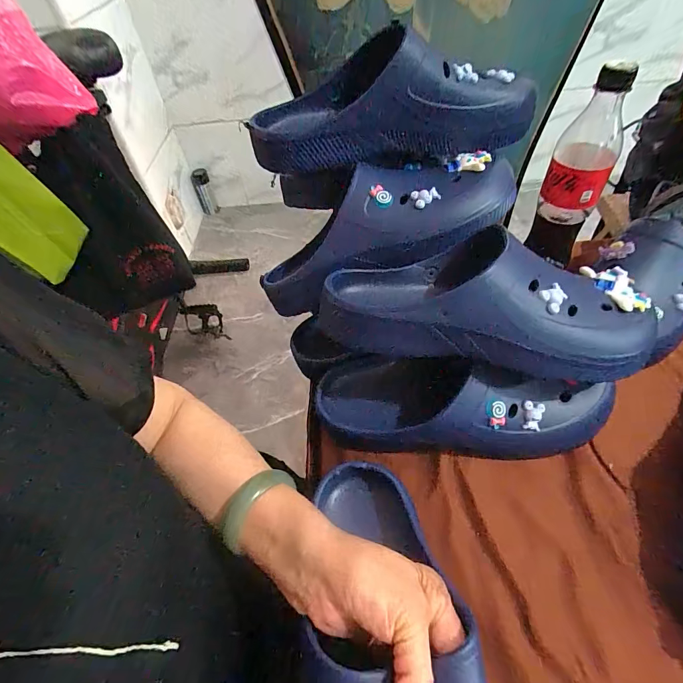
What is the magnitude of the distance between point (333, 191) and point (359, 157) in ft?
0.163

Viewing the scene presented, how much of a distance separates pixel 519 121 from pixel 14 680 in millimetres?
592

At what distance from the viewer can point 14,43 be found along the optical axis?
39.3 centimetres

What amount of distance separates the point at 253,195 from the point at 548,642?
72.99 inches

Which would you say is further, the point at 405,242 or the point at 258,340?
the point at 258,340

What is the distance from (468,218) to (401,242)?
6.7 cm

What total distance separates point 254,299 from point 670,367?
1.207 m

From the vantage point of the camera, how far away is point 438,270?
368 millimetres

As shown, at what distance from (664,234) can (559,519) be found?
328 millimetres

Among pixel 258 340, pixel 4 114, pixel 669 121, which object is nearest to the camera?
pixel 4 114

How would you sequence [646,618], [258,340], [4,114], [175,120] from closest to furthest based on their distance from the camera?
[646,618] < [4,114] < [258,340] < [175,120]

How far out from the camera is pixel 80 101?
434 mm

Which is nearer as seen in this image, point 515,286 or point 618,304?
point 515,286

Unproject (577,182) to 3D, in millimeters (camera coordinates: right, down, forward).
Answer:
(256, -173, 410)

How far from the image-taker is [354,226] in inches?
14.87

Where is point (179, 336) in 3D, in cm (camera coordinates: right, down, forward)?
(-55.0, -1.7, 128.5)

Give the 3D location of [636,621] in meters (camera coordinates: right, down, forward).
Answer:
(0.218, 0.207, 0.280)

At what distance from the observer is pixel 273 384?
45.63 inches

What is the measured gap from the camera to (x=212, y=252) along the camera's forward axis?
1568 mm

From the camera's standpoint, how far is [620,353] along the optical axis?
0.981ft

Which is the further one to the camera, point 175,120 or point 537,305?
point 175,120

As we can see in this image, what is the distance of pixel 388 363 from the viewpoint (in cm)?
37.6

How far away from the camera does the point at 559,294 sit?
0.295m
